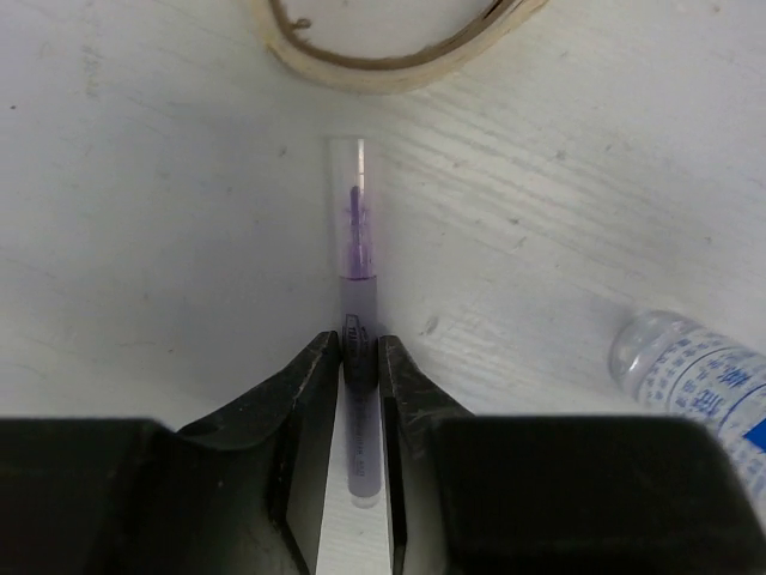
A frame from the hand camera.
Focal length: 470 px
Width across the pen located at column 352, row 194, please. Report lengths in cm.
1.0 cm
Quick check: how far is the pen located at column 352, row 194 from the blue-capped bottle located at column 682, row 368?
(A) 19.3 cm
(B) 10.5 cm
(B)
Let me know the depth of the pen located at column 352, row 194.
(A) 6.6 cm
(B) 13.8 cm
(B)
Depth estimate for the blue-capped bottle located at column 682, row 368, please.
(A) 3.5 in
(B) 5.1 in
(B)
